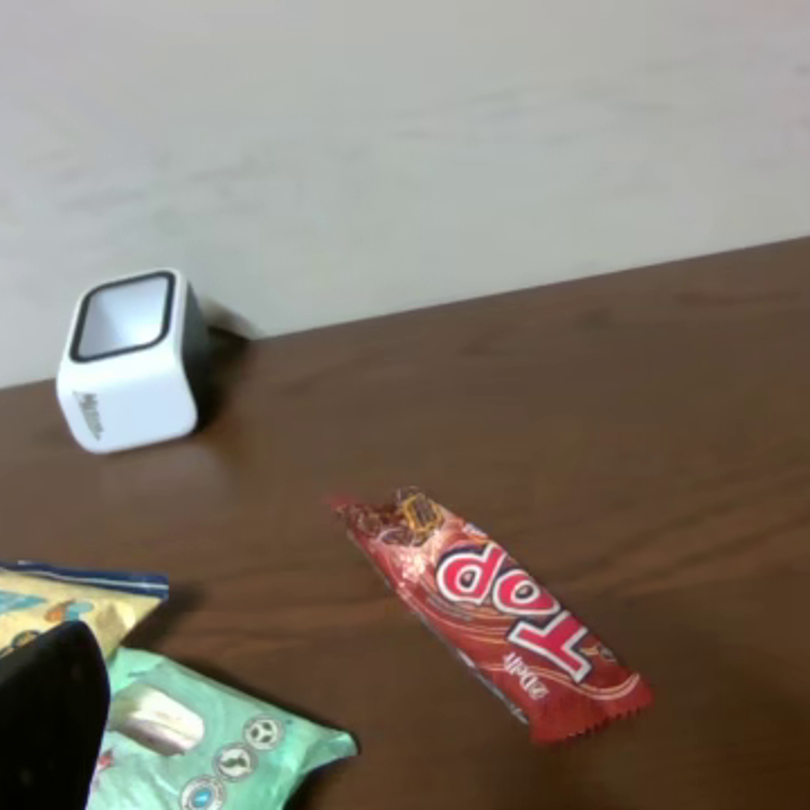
By how much should the gripper move forward to bring its tips level with the red sachet at x=543, y=662? Measure in cm. Just the number.
13.6

lateral delta fingertips to the red sachet at x=543, y=662
Measure in cm. Just the number. Count right as positive.
+3.4

Shift the hand to face the green packet at x=210, y=750: how much over and up or down? Measure in cm. Just the number. Positive means right and up.
(-8.4, -14.2)

Would the gripper still be short of the green packet at x=210, y=750 after advancing 5 cm in the direction it points? Answer yes or no.
Yes

